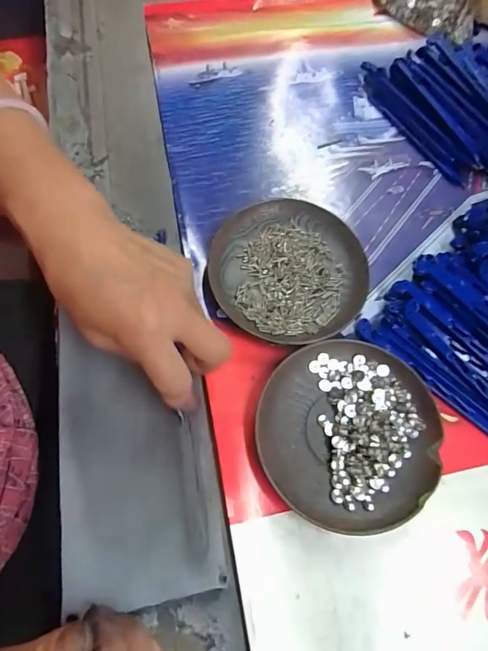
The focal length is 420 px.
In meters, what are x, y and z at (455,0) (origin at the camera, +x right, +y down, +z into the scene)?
(0.216, -0.332, 0.409)

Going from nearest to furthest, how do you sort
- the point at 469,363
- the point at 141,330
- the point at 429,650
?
the point at 141,330 < the point at 429,650 < the point at 469,363

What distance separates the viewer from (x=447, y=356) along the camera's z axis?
0.29 metres

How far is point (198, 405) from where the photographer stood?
0.28 meters

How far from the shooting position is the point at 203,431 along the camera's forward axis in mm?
279

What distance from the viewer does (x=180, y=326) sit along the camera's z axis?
0.775 ft

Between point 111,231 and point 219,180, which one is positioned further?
point 219,180

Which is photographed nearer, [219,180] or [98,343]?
[98,343]

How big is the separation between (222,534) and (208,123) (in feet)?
1.09

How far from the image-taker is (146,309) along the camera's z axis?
0.22 meters

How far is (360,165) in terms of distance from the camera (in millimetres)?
366

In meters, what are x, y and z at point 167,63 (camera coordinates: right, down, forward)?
(-0.075, -0.259, 0.401)

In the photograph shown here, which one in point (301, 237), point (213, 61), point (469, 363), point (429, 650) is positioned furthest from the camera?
point (213, 61)

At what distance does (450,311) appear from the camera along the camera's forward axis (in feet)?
0.98

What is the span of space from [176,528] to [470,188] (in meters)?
0.35

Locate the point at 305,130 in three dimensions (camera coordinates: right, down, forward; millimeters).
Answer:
(57, -180, 377)

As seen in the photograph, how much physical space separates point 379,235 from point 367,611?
257mm

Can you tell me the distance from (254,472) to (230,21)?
44.2 centimetres

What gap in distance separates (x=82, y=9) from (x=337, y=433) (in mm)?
489

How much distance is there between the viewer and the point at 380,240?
339mm

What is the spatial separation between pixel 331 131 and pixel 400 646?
0.38 meters

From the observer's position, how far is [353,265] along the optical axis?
0.32 m

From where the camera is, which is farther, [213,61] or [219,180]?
[213,61]
